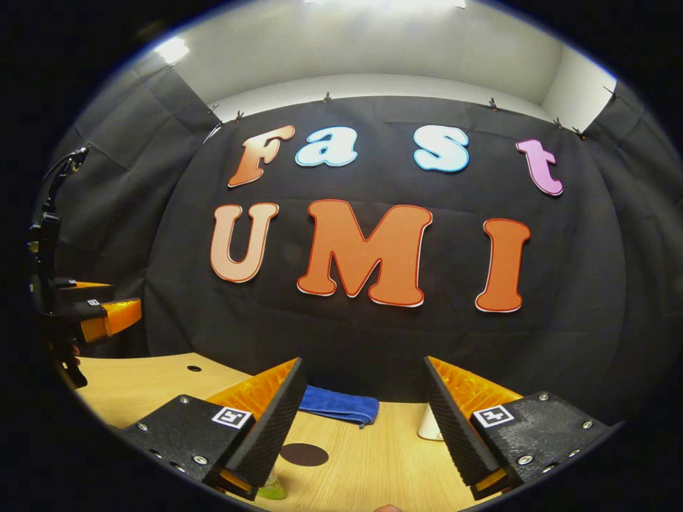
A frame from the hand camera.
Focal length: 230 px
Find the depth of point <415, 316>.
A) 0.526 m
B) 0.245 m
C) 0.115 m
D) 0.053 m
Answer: A
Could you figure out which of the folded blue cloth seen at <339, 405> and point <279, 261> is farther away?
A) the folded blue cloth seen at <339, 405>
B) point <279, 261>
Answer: B
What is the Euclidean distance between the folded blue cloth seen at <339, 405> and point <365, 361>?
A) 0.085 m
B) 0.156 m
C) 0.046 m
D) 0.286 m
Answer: B
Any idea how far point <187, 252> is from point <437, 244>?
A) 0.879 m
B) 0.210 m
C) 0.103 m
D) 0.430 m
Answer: A
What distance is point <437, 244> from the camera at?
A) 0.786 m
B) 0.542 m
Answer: B
